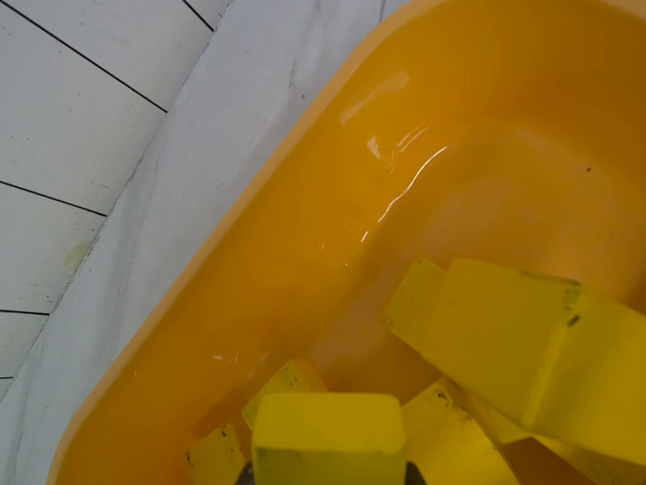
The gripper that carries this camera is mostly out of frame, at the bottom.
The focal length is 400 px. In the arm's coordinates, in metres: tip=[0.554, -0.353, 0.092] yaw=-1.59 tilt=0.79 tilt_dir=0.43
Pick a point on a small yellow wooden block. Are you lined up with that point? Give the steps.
Small yellow wooden block: pixel (326, 425)
Going straight down, the gripper lands at: (323, 480)
Offset right in the picture ≈ 0.010 m
Offset up in the picture ≈ 0.015 m
Picture right, in the arm's axes = (cos(yaw), sin(yaw)) = (cos(-1.59), sin(-1.59)) = (-0.019, -1.000)
Picture up, in the arm's axes = (-sin(yaw), cos(yaw)) = (1.000, -0.019)
Move = offset right × picture right + offset up × picture up = 0.010 × (-0.019, -1.000) + 0.015 × (1.000, -0.019) = (0.015, -0.010) m
Goal = tip + move = (0.554, -0.353) + (0.015, -0.010) = (0.569, -0.363) m
Length of the move = √(0.015² + (-0.010)²) = 0.018 m
Lined up (within 0.02 m)? 0.018 < 0.02, so yes
